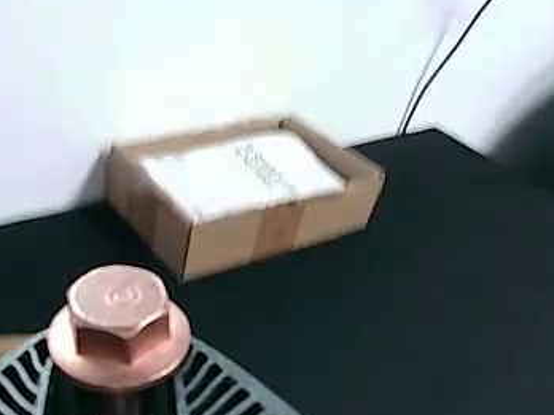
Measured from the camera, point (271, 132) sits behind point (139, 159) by 9.8 centimeters.
